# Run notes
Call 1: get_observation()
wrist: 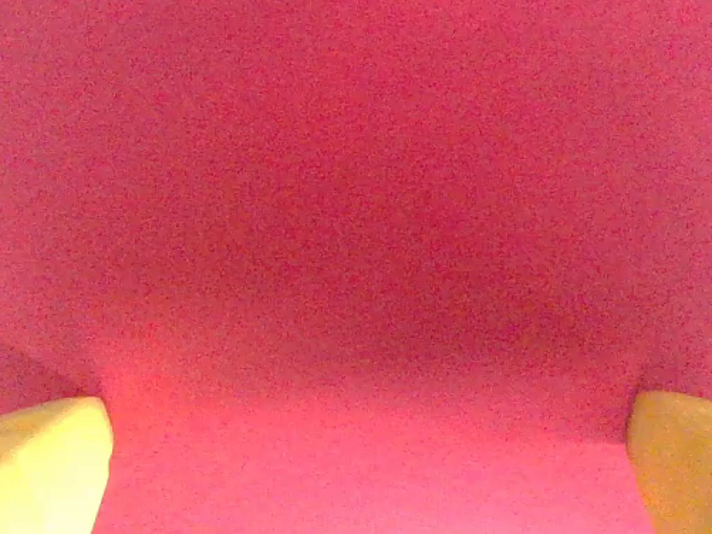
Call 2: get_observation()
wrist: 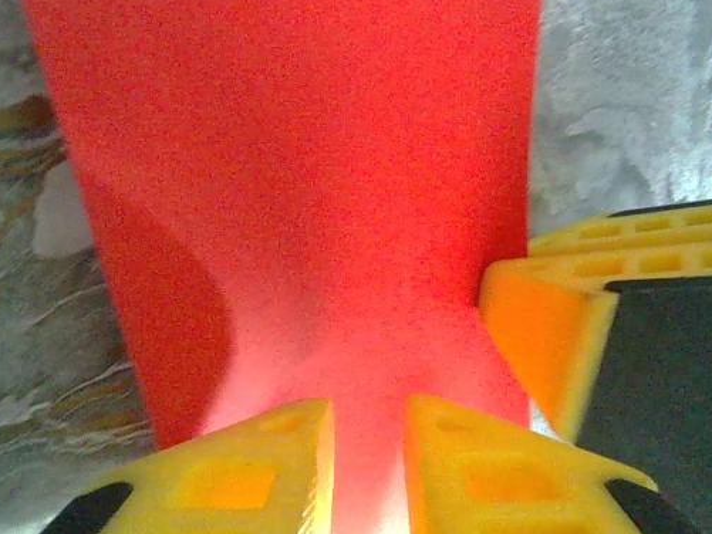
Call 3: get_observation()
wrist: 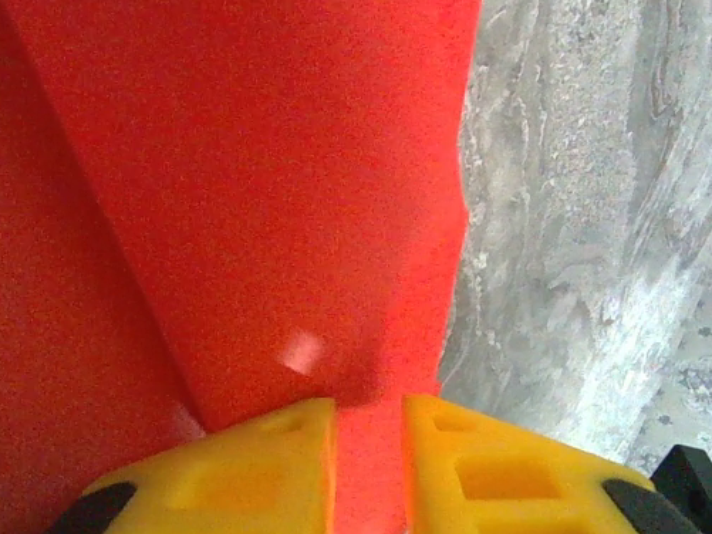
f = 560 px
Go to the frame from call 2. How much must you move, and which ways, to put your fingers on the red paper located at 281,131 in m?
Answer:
left by 0.013, then up by 0.047, then forward by 0.013
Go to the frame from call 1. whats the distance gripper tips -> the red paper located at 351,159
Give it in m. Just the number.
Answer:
0.046
